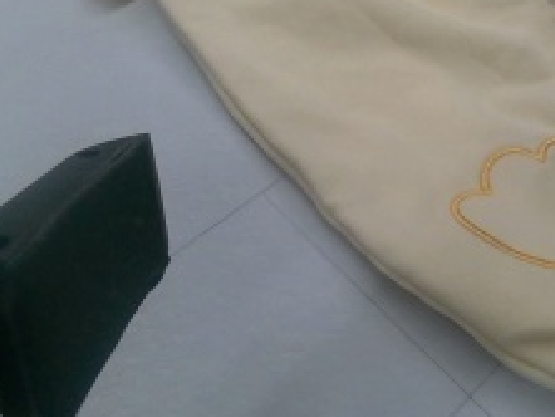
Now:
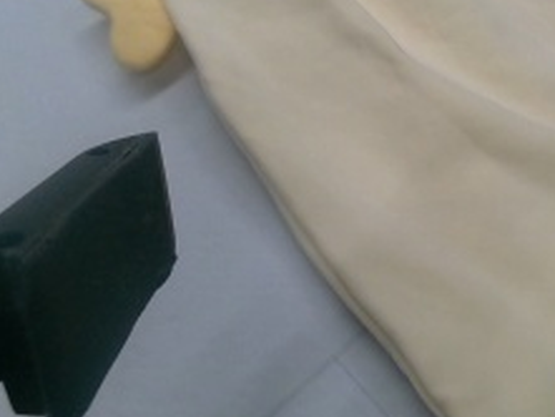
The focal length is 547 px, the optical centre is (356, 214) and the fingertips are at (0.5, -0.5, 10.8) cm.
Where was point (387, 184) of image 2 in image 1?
[307, 63]
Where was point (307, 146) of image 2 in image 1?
[241, 35]
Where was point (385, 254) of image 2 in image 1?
[298, 110]
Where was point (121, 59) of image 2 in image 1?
out of view
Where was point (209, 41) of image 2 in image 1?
out of view
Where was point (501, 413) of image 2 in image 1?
[378, 211]
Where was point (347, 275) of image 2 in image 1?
[262, 124]
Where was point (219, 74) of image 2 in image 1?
out of view
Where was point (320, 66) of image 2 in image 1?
out of view
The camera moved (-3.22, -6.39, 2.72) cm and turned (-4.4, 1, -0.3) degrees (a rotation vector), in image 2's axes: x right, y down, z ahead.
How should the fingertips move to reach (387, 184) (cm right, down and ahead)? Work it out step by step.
Same point in image 1: (307, 63)
Lens distortion: small
Without the rotation = (307, 63) rotated by (4.4, -1, 0.3) degrees = (297, 16)
Shift in y = 16 - 184 = -168 px
Pixels from centre = 16 - 214 = -198 px
Depth = (focal length * move down - pixels from centre * move ahead) / shift = (547 * (-6.39) - (-198) * 2.72) / (-168) = (-3495.33 - (-538.56)) / (-168) = -2956.77 / (-168) = 17.6 cm
Right of the camera = (x - centre x) * depth / focal length = (387 - 356) * 17.6 / 547 = 1.0 cm
Down from the camera = (y - centre y) * depth / focal length = (184 - 214) * 17.6 / 547 = -1.0 cm
Offset = (right, down, depth) - fingertips = (1.0, -1.0, 17.6) - (0.5, -0.5, 10.8) = (0.5, -0.5, 6.8) cm
Between the fingers? no
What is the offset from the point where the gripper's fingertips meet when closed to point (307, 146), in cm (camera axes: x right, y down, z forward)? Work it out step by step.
Same point in image 1: (241, 35)
Lens distortion: small
Without the rotation = (241, 35) rotated by (4.4, -1, 0.3) degrees = (229, -14)
Shift in y = -14 - 146 = -160 px
Pixels from centre = -14 - 214 = -228 px
Depth = (focal length * move down - pixels from centre * move ahead) / shift = (547 * (-6.39) - (-228) * 2.72) / (-160) = (-3495.33 - (-620.16)) / (-160) = -2875.17 / (-160) = 18.0 cm
Right of the camera = (x - centre x) * depth / focal length = (307 - 356) * 18.0 / 547 = -1.6 cm
Down from the camera = (y - centre y) * depth / focal length = (146 - 214) * 18.0 / 547 = -2.2 cm
Offset = (right, down, depth) - fingertips = (-1.6, -2.2, 18.0) - (0.5, -0.5, 10.8) = (-2.1, -1.7, 7.2) cm
Between the fingers? no
